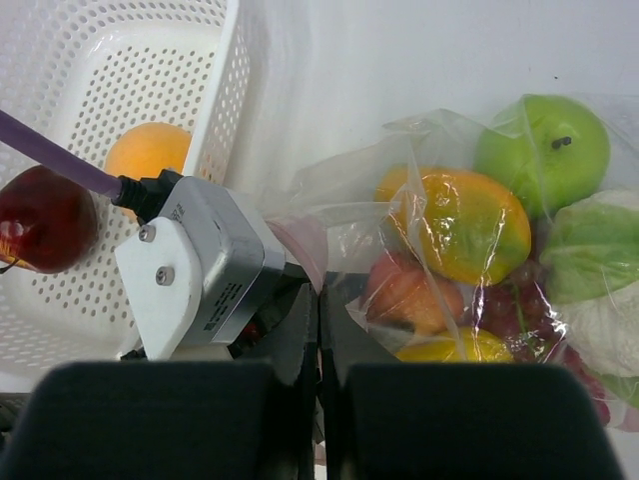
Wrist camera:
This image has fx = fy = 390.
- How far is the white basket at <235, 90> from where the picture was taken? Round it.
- Roughly 0.32 meters
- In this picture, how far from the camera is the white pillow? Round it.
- The camera can't see the white pillow from here.
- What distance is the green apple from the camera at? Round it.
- Roughly 0.23 meters
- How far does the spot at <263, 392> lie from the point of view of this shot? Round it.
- Roughly 0.04 meters
